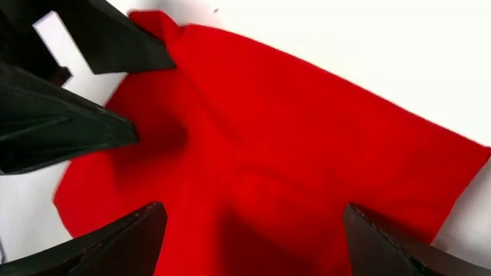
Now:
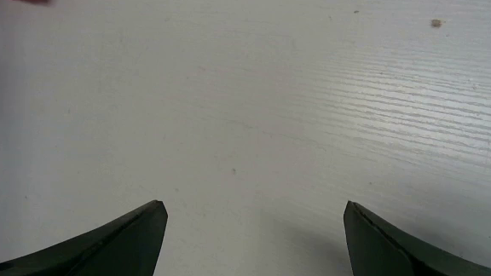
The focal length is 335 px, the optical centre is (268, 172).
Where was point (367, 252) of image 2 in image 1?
on the gripper
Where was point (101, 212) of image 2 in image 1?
hidden
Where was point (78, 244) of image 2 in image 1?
on the gripper
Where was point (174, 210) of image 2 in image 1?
out of view
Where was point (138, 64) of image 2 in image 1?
hidden
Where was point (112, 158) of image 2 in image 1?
hidden
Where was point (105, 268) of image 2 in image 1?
on the gripper
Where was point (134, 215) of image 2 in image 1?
on the gripper
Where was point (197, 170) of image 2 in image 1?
hidden
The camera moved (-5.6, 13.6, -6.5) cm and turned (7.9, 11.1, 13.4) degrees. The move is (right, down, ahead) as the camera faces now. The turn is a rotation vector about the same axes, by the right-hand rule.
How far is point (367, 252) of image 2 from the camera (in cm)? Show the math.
In image 1: it moves with the camera, so can't triangulate
Depth by eye ≈ 11.9 cm
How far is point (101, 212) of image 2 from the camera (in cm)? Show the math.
In image 1: hidden, so can't triangulate
Depth by eye ≈ 38.5 cm
